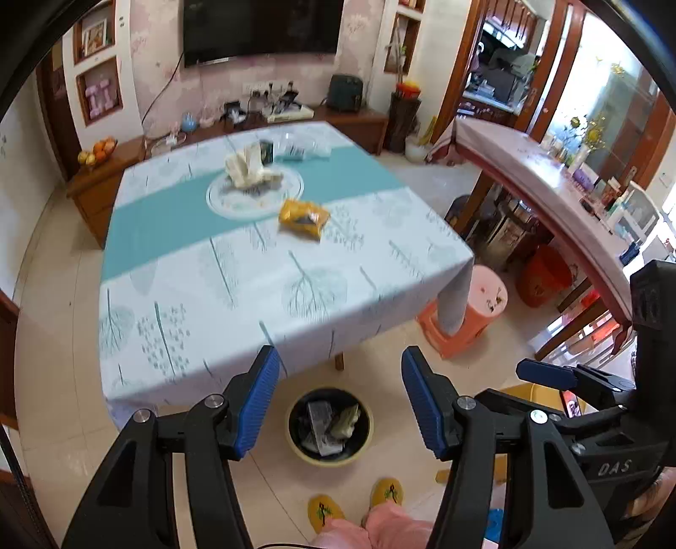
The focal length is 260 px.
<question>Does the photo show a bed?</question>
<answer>no</answer>
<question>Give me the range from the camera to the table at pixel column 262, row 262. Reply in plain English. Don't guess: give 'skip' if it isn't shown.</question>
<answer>38.9 centimeters from the camera.</answer>
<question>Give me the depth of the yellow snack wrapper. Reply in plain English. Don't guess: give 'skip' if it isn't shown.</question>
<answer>The camera is 40.8 centimeters from the yellow snack wrapper.</answer>
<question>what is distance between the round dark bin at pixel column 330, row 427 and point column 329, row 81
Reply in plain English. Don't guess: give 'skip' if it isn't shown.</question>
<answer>About 226.4 centimeters, straight-line.</answer>
